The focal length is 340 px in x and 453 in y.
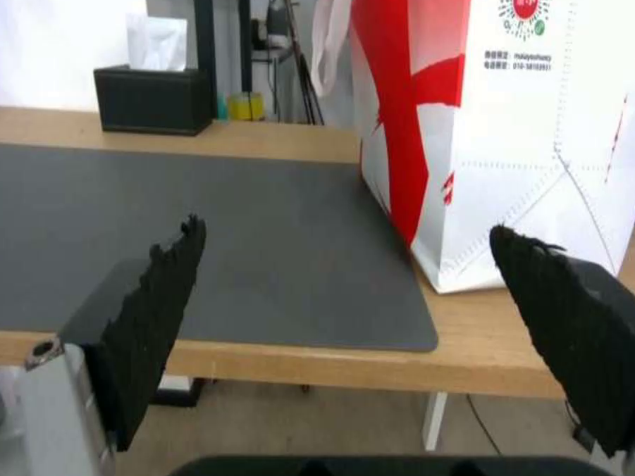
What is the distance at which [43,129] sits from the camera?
69.9 cm

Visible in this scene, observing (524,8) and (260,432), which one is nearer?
(524,8)

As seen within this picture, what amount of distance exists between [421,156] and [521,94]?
85 mm

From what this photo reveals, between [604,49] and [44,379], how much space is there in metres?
0.367

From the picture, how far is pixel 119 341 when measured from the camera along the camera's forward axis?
78 millimetres

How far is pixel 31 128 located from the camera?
70.1cm

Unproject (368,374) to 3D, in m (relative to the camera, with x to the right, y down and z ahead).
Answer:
(0.041, 0.081, 0.270)

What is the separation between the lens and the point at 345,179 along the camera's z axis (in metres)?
0.552

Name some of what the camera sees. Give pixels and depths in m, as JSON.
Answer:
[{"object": "bag", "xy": [516, 120], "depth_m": 0.274}]

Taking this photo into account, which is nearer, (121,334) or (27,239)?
(121,334)

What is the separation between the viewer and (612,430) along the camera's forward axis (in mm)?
79

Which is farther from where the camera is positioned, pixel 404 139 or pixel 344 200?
pixel 344 200

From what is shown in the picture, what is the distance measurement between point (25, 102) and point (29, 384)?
1091 mm

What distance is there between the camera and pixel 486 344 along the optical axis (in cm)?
27.7

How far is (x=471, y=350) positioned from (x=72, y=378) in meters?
0.273

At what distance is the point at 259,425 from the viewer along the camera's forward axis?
1.220 m

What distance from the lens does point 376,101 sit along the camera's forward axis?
1.210ft

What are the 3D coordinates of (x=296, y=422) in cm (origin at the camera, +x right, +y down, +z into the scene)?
(-7.5, 50.3, 123.7)
